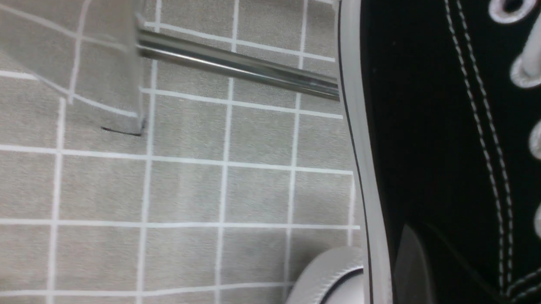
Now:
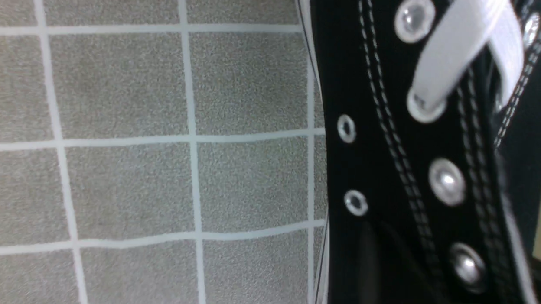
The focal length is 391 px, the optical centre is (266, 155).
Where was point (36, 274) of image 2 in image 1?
out of view
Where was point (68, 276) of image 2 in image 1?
out of view
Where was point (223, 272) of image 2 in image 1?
out of view
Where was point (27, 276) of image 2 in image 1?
out of view
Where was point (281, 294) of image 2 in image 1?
out of view
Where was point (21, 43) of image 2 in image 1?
out of view
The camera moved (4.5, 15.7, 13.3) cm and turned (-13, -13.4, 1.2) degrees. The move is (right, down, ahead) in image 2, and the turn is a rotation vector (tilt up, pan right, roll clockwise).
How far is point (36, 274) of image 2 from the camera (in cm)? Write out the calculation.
Same point in image 1: out of view, so can't triangulate
Depth ≈ 15.9 cm
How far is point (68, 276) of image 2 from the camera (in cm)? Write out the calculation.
Same point in image 1: out of view, so can't triangulate
Depth ≈ 16.2 cm
